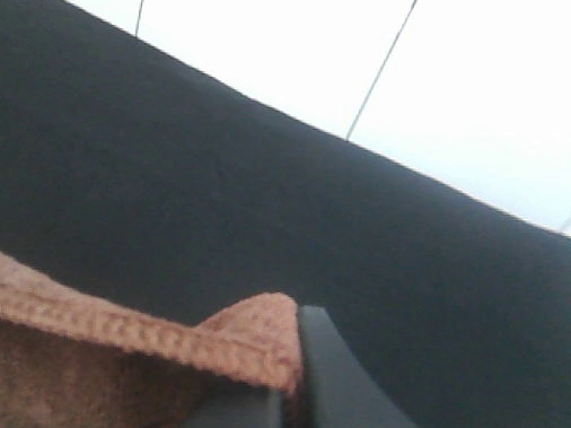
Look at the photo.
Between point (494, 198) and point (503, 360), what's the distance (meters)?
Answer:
They're about 0.235 meters apart.
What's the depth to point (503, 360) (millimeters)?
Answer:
Around 495 millimeters.
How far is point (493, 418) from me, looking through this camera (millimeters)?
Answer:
The camera is 455 millimeters from point (493, 418).
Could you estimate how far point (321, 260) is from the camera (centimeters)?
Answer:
I'd say 53.1 centimeters.
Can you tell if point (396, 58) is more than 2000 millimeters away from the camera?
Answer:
no
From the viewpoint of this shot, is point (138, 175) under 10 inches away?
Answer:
no
